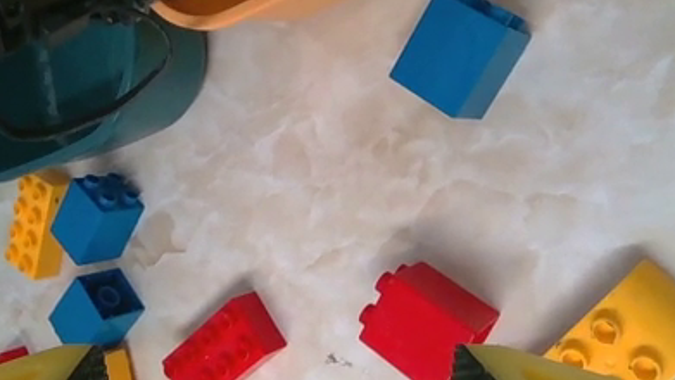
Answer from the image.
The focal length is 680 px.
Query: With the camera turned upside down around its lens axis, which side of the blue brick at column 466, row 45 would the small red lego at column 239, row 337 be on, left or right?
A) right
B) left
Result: A
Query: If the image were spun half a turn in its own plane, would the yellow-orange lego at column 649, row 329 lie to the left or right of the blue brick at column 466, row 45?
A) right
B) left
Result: B
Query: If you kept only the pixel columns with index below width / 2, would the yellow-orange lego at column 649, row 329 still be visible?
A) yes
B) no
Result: B
